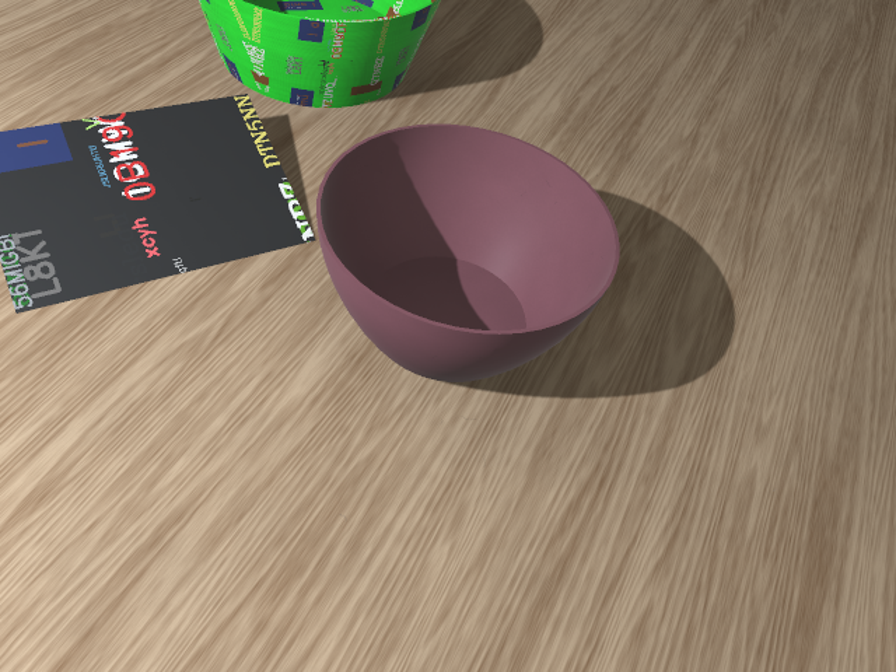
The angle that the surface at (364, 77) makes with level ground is 74°.
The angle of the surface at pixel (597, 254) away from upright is 14°.
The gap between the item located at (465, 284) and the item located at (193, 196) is 33 mm.
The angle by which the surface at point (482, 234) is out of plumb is 29°.
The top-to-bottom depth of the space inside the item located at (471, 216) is 59 mm.
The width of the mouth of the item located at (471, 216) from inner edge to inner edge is 118 mm.
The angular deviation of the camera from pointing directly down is 41°.
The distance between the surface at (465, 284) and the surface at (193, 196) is 134 mm.
